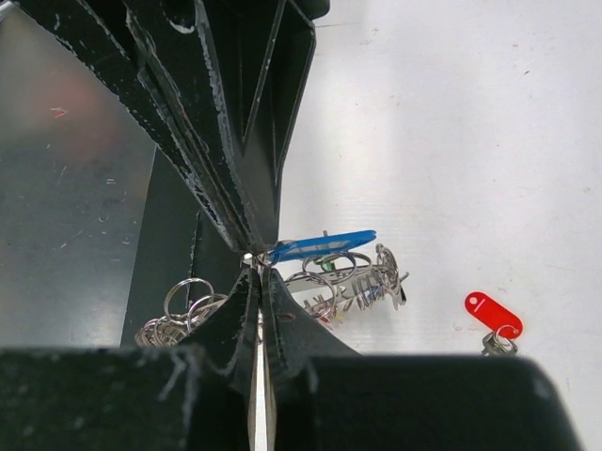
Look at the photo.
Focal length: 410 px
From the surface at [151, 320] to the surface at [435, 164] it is 12.5 inches.
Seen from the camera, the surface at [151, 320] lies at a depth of 15.1 inches.
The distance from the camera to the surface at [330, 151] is 16.9 inches.
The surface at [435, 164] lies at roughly 16.2 inches from the camera.
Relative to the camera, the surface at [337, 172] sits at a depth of 16.6 inches.
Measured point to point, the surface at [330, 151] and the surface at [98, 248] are 10.7 inches apart.
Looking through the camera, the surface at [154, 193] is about 17.3 inches away.
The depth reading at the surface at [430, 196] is 15.8 inches.
